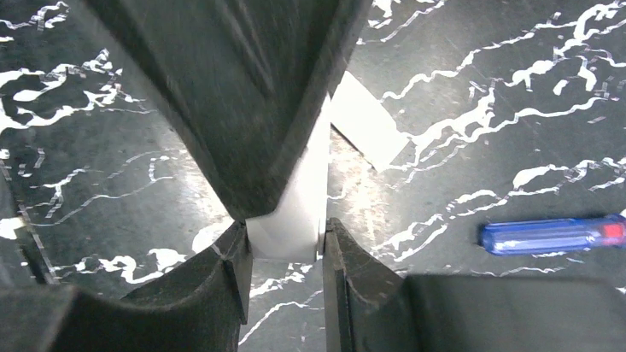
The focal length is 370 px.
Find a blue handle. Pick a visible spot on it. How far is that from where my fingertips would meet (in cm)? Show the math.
Where the fingertips would meet: pixel (288, 224), depth ~ 14.9 cm
Blue handle: pixel (570, 234), depth ~ 25.1 cm
Ahead = object depth - fingertip depth = 25.1 - 14.9 = 10.2 cm
Right of the fingertips ~ 18.7 cm
Down from the fingertips ~ 1.9 cm
Total distance = sqrt(ahead**2 + right**2 + down**2) = sqrt(10.2**2 + 18.7**2 + 1.9**2) = 21.4 cm
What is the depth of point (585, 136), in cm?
26.0
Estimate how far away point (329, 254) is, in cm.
11.0
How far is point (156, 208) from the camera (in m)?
0.25
